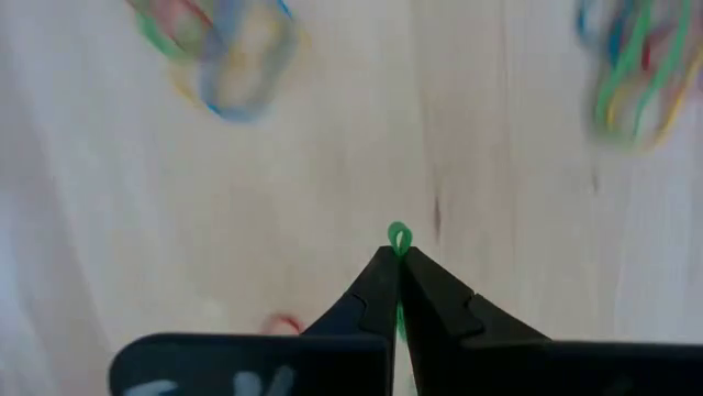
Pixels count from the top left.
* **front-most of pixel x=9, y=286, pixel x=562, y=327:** pixel x=562, y=327
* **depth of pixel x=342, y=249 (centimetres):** 21.7
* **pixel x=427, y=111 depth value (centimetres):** 19.6
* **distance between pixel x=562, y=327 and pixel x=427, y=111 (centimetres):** 15.3
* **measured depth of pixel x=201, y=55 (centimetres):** 20.2
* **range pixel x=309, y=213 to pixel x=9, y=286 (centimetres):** 22.3
